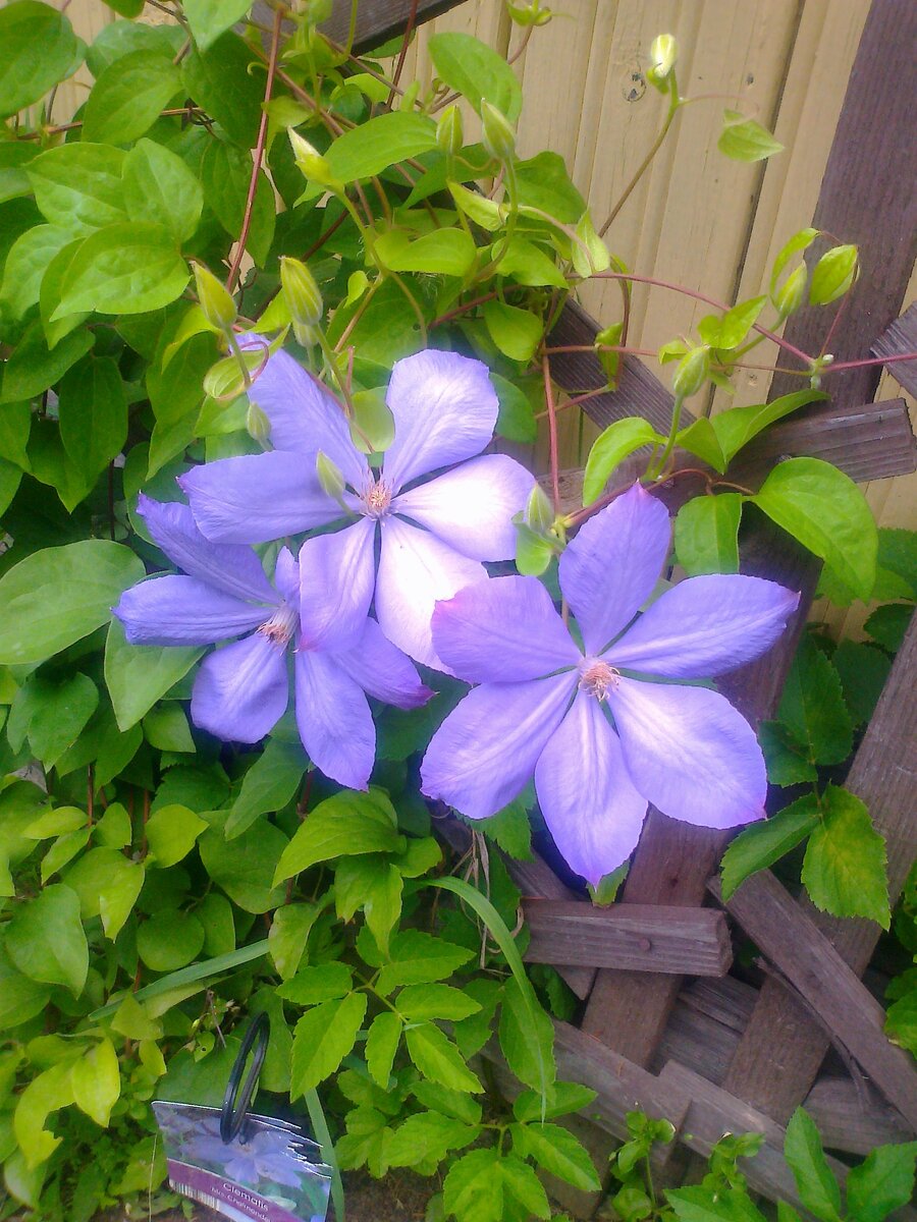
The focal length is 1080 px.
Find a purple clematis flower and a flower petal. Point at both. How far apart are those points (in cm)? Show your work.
Purple clematis flower: at (597, 683), depth ≈ 40.6 cm
Flower petal: at (589, 792), depth ≈ 39.2 cm
Gap across the image ≈ 3.9 cm
Depth gap = 40.6 - 39.2 = 1.4 cm
Total distance = √(gap across the image² + depth gap²) = √(3.9² + 1.4²) = 4.1 cm
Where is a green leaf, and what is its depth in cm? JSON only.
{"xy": [846, 861], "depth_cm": 53.1}
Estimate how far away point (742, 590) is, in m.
0.374
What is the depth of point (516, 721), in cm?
39.3
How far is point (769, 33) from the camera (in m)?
0.599
